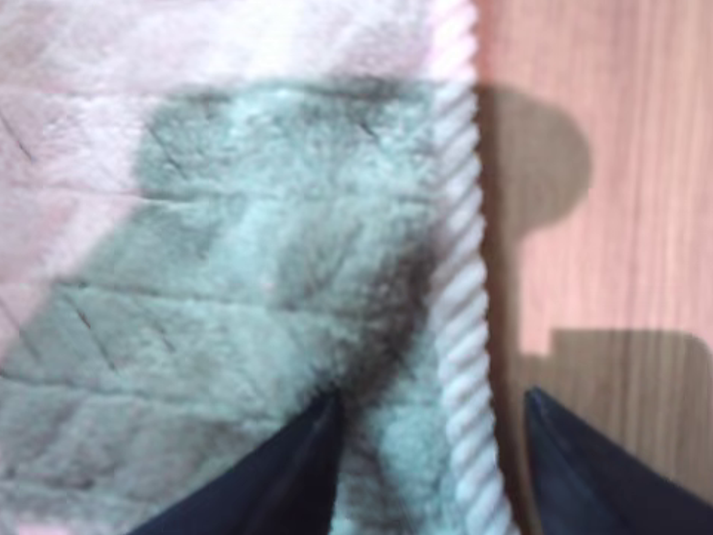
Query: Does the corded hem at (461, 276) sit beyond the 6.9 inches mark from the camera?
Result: no
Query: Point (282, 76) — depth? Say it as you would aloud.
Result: five inches
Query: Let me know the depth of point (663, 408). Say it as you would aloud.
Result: five inches
